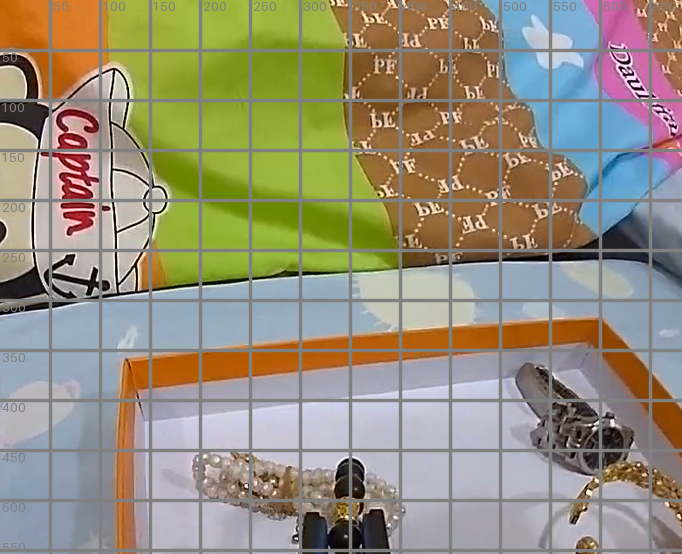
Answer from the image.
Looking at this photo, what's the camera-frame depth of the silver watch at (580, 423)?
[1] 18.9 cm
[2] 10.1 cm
[1]
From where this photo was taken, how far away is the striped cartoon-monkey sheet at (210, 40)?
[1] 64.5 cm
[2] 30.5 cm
[2]
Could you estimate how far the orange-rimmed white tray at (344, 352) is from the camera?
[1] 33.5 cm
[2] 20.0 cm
[2]
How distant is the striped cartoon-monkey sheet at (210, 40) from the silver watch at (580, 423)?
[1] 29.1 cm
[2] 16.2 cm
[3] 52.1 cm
[1]
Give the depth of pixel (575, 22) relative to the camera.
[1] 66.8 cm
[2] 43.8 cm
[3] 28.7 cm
[2]
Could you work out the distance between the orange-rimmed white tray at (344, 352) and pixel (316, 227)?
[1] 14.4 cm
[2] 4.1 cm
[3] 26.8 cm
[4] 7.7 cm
[1]
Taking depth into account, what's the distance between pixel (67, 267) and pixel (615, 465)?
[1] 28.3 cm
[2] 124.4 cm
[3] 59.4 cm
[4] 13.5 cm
[1]
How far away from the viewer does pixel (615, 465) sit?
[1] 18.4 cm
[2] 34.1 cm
[1]
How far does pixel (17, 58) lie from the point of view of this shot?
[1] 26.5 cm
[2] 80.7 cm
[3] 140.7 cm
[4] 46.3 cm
[1]
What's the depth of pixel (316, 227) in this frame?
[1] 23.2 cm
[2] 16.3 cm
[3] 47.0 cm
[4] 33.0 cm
[4]
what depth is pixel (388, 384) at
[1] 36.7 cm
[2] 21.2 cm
[2]
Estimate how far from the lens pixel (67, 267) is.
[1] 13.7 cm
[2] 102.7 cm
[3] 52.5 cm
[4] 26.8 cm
[4]
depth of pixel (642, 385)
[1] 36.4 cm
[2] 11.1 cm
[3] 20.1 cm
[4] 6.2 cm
[3]
